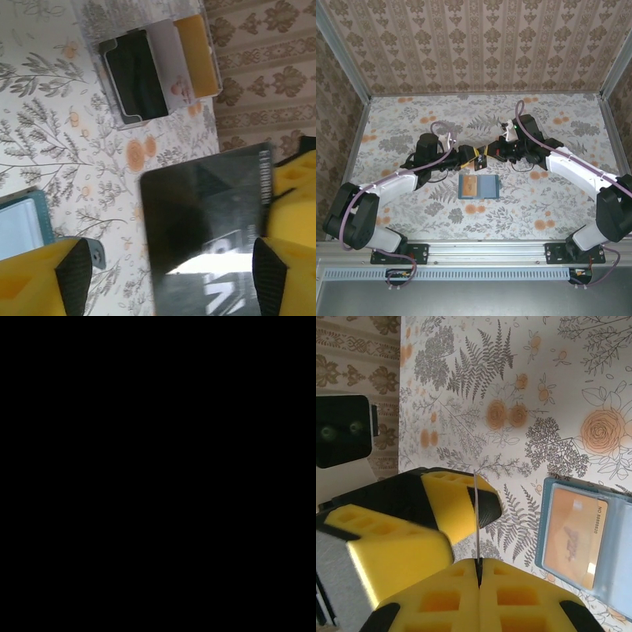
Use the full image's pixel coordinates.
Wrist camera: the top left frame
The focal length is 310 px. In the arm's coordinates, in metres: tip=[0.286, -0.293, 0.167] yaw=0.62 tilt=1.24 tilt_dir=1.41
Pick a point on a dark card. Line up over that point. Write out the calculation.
Dark card: pixel (206, 242)
Spot straight below the gripper: (156, 251)
Offset right in the image ≈ 0.013 m
Offset up in the image ≈ 0.002 m
Image right, in the arm's axes = (cos(yaw), sin(yaw)) = (cos(0.62), sin(0.62)) = (0.814, 0.581)
Image up, in the arm's axes = (-sin(yaw), cos(yaw)) = (-0.581, 0.814)
Move = offset right · image right + offset up · image up = 0.013 · (0.814, 0.581) + 0.002 · (-0.581, 0.814) = (0.009, 0.009) m
Goal = tip + move = (0.286, -0.293) + (0.009, 0.009) = (0.295, -0.284) m
Distance to move = √(0.009² + 0.009²) = 0.013 m
Already lined up (within 0.02 m)? 0.013 < 0.02, so yes
